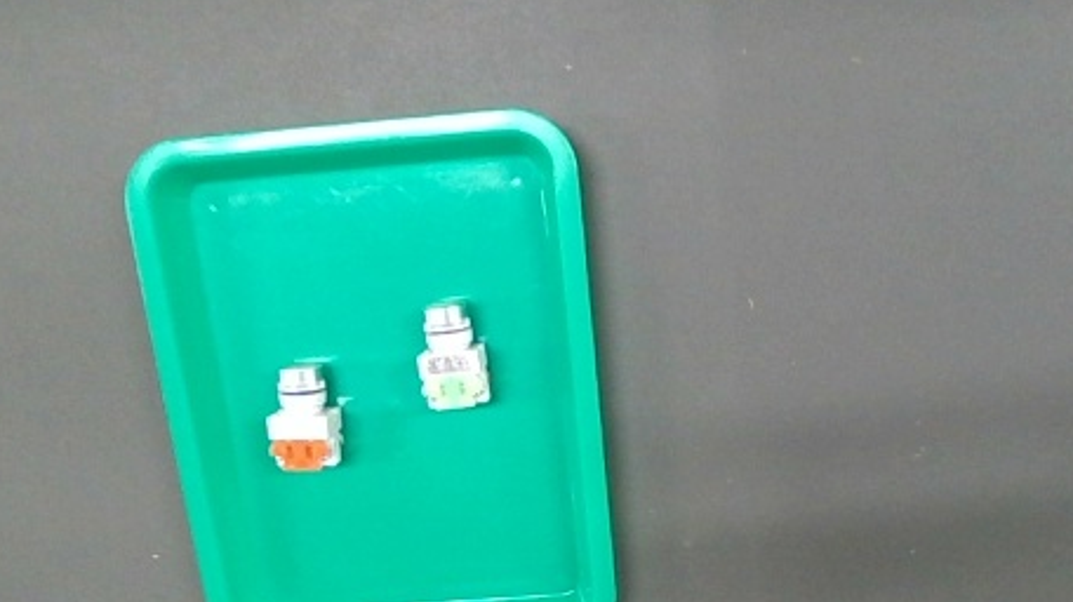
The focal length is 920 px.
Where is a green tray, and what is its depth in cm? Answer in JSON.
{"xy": [302, 243], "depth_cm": 55.6}
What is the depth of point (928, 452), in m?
0.58
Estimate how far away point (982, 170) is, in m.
0.54
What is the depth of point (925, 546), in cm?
59.8
